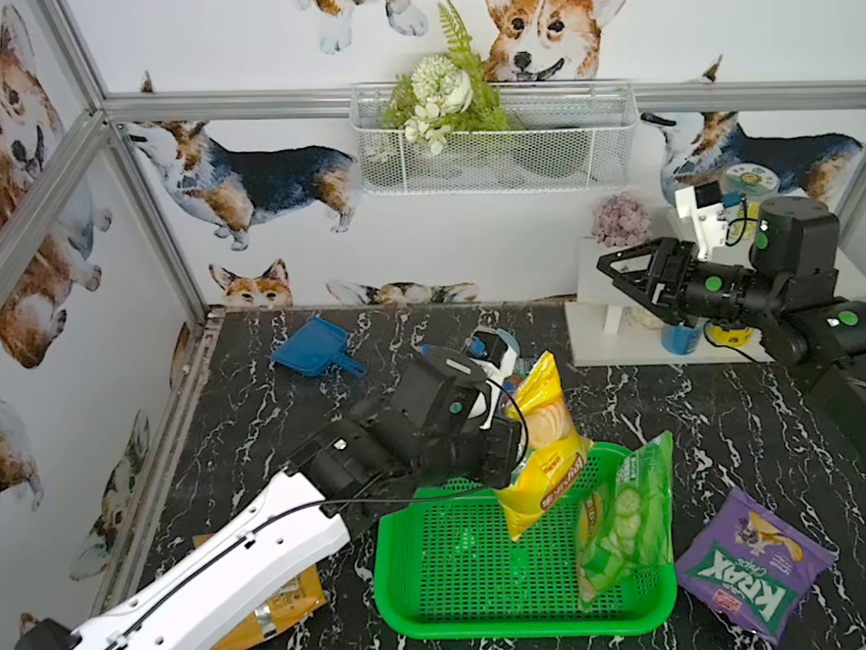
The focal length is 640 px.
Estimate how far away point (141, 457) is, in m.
1.075
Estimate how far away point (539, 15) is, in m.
0.883
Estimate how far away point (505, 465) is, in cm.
61.5
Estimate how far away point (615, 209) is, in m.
1.009
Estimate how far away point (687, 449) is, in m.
1.037
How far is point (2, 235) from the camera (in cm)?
74.2
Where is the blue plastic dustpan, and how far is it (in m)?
(320, 346), 1.197 m
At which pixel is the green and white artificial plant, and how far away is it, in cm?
(447, 93), 79.2 cm
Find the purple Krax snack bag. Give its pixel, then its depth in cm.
(754, 567), 87.2 cm
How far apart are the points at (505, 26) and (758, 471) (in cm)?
76.3
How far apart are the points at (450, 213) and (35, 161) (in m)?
0.601
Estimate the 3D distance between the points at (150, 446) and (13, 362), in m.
0.368
